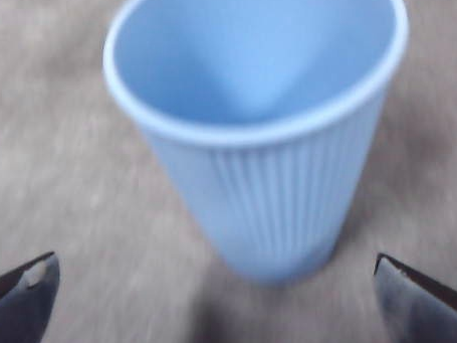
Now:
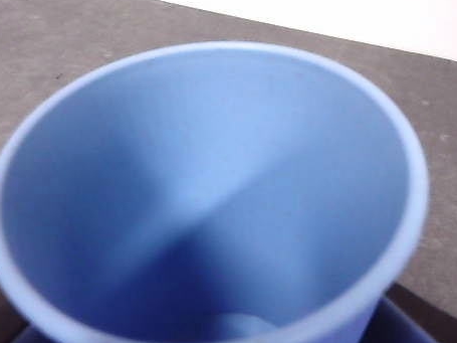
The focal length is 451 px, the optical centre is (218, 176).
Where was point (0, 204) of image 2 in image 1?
moved
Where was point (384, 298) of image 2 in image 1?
on the gripper
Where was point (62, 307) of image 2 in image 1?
on the gripper
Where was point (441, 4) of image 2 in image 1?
out of view
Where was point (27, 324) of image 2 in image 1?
on the gripper
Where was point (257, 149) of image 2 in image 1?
out of view
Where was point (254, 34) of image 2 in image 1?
out of view
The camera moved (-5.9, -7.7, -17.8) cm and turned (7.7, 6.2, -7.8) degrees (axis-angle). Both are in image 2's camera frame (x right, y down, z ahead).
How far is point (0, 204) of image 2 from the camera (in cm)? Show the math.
In image 1: it moved, so can't triangulate
Depth ≈ 7.9 cm
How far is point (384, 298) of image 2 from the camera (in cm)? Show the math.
In image 1: it moves with the camera, so can't triangulate
Depth ≈ 10.4 cm
